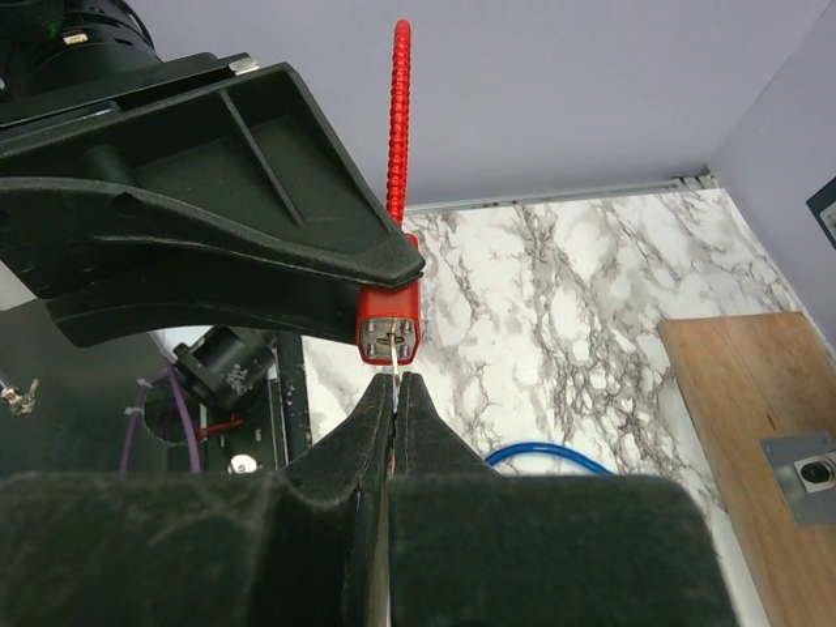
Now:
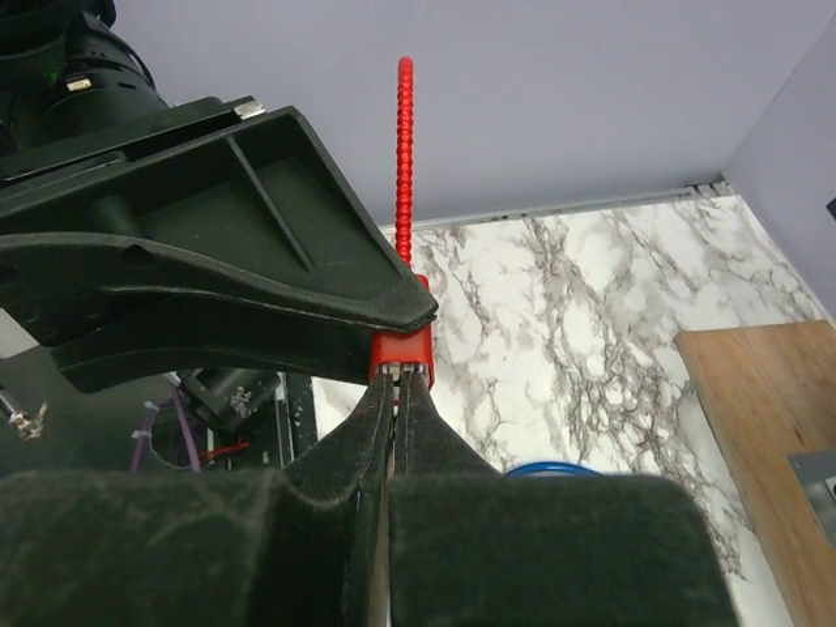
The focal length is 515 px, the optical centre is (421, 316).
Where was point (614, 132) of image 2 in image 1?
[605, 123]
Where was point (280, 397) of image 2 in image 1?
[272, 376]
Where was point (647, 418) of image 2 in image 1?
[629, 402]
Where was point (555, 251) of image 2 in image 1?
[544, 238]
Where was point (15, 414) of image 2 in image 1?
[6, 389]
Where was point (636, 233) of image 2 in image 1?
[624, 222]
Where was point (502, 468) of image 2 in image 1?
[489, 449]
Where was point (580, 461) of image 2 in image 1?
[564, 442]
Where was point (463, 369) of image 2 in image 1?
[452, 351]
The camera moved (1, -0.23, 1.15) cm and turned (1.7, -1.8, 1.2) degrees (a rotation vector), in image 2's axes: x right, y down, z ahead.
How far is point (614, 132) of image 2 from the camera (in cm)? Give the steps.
Match in image 1: (605, 123)
Lens distortion: small
Corrected for the turn = (605, 123) rotated by (-1.7, 1.8, -1.2) degrees = (617, 134)
Shift in x = 617 − 614 = 3 px, too small to triangulate
Depth by eye ≈ 73.7 cm
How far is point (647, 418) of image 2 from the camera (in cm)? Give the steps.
Match in image 1: (629, 402)
Lens distortion: small
Corrected for the turn = (629, 402) rotated by (-1.7, 1.8, -1.2) degrees = (651, 414)
Shift in x = 651 − 647 = 4 px, too small to triangulate
Depth by eye ≈ 61.5 cm
